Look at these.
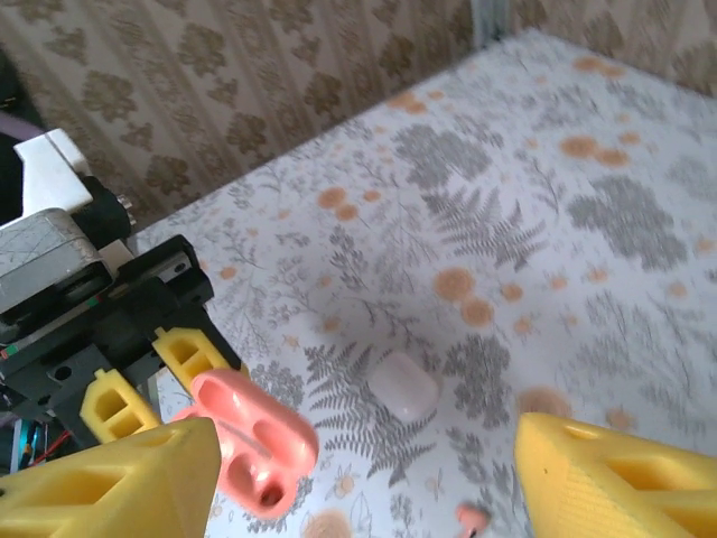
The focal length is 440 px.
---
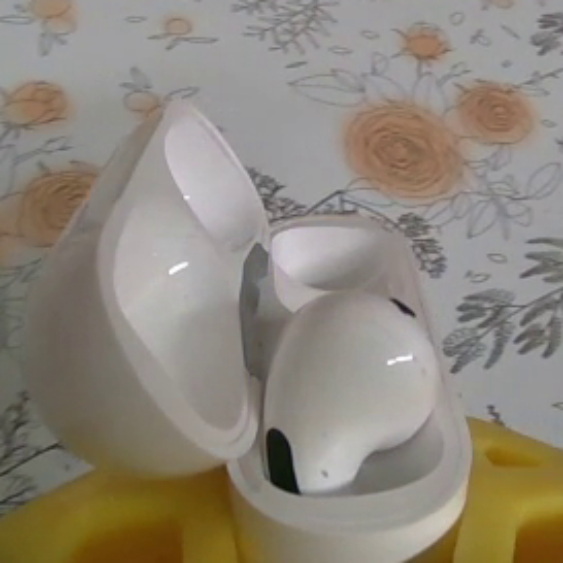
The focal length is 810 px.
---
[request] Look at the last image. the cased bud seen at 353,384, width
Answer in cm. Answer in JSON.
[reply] {"value_cm": 1.6}
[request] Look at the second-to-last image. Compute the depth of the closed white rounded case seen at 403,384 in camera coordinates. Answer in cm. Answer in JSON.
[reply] {"value_cm": 36.7}
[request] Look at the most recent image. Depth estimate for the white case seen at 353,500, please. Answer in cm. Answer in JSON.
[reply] {"value_cm": 6.3}
